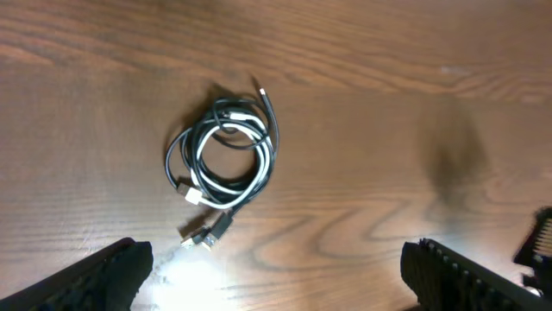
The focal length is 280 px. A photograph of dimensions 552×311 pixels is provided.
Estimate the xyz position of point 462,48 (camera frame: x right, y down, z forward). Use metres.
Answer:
(0.340, -0.197, 0.510)

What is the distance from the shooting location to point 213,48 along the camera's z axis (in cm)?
32.0

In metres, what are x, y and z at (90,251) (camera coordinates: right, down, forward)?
(-0.188, 0.096, 0.279)

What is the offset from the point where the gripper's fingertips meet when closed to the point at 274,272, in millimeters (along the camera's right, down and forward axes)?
(-3, 120, 274)

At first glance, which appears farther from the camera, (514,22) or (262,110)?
(514,22)

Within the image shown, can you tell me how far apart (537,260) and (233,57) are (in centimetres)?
43.1

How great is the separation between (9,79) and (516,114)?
83.0cm

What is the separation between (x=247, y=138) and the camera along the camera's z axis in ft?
1.124

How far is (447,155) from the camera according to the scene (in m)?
0.507

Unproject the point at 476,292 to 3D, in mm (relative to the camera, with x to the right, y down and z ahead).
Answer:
(47, 33, 66)

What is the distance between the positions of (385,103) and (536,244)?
0.851ft

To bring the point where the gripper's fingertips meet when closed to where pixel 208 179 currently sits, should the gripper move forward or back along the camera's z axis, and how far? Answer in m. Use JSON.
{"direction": "forward", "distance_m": 0.210}

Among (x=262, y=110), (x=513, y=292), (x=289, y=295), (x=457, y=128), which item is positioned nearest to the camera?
(x=513, y=292)

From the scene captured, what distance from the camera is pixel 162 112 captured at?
0.301 meters

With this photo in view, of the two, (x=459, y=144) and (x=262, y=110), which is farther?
(x=459, y=144)

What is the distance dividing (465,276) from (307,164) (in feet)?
1.024

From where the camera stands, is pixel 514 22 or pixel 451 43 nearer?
pixel 451 43

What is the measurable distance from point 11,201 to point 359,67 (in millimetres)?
429

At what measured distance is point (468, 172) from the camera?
53.8 cm

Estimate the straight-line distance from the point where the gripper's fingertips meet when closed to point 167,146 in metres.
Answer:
0.245

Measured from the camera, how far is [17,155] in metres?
0.251

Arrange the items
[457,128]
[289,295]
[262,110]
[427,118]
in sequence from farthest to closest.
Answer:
1. [457,128]
2. [427,118]
3. [289,295]
4. [262,110]

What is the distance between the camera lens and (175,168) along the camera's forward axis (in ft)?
1.016

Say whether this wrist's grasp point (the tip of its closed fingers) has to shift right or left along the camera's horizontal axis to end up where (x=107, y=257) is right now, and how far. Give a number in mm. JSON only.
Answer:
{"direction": "left", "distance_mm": 46}

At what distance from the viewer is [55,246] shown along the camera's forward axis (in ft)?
0.874

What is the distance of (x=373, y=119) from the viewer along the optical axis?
427 millimetres

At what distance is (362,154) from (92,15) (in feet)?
1.207
